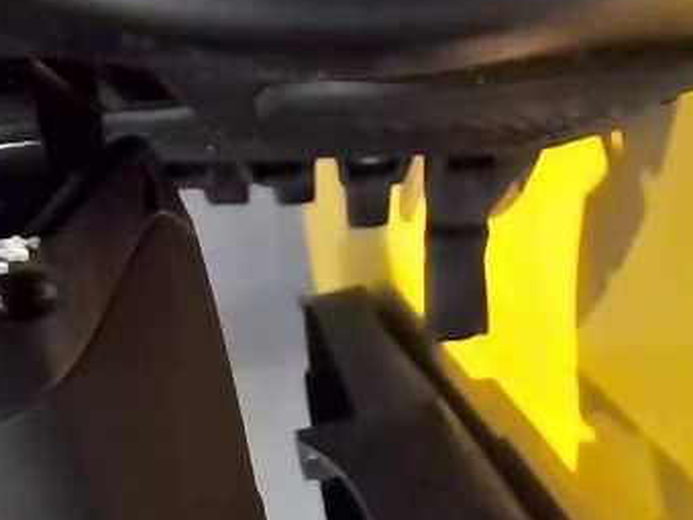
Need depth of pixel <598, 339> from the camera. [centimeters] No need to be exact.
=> 14 centimeters
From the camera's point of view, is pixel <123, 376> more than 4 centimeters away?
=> yes
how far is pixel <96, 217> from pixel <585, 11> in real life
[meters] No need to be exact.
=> 0.05 meters
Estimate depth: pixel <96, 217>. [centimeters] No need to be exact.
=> 6 centimeters
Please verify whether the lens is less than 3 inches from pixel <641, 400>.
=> no
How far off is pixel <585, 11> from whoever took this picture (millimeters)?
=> 56 millimeters
